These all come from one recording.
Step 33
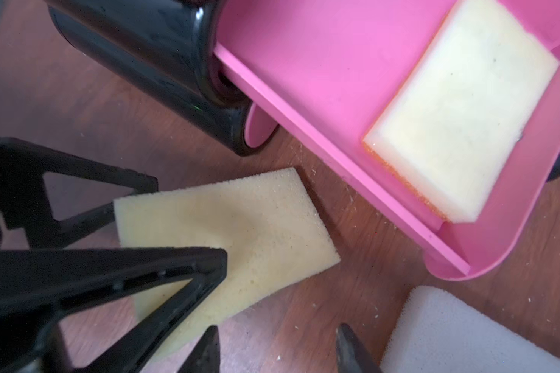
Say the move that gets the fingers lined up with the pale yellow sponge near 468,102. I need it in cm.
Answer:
right: 10.5, up: 6.8
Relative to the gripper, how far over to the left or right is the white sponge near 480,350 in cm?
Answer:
right: 11.0
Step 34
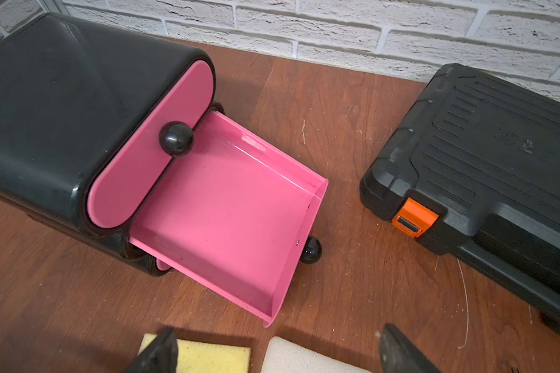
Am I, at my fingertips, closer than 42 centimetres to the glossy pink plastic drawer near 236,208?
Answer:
Yes
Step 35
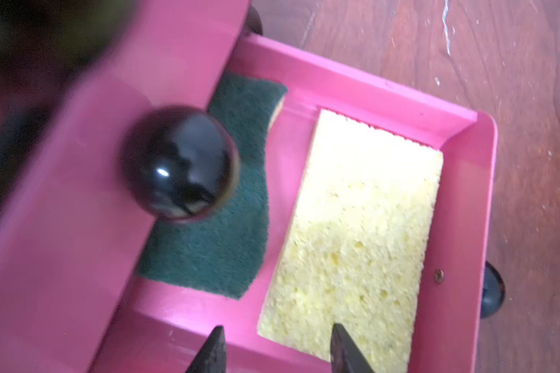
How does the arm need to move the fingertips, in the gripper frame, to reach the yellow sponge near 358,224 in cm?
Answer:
right: 4.2, up: 1.3, forward: 5.5
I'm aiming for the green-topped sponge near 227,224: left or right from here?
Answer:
left
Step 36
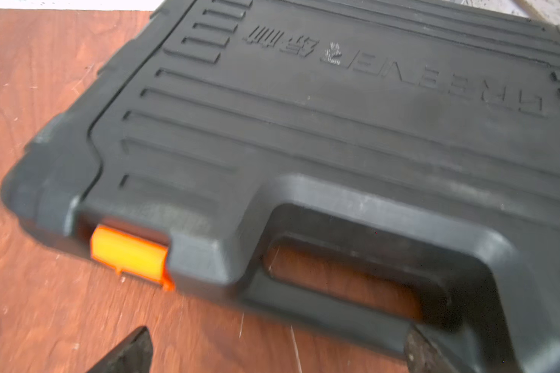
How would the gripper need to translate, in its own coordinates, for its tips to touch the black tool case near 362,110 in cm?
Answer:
right: 4.7, up: 6.3, forward: 9.3
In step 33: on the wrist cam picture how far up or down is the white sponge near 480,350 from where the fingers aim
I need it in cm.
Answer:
down: 4.6
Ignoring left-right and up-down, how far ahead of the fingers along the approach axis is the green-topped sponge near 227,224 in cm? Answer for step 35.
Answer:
4.4
